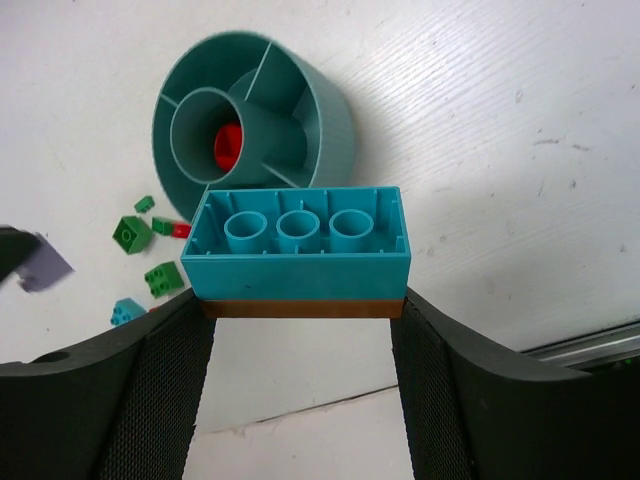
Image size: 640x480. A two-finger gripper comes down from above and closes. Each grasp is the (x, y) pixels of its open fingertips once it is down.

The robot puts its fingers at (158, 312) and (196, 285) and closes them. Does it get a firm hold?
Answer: No

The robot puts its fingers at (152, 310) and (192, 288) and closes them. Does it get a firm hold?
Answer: No

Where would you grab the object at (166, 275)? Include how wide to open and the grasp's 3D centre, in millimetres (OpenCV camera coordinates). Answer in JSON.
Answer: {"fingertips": [[151, 297], [189, 271]], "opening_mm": 72, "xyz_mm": [-173, 45, 448]}

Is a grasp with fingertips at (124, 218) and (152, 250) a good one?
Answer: Yes

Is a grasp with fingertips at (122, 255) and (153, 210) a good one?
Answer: Yes

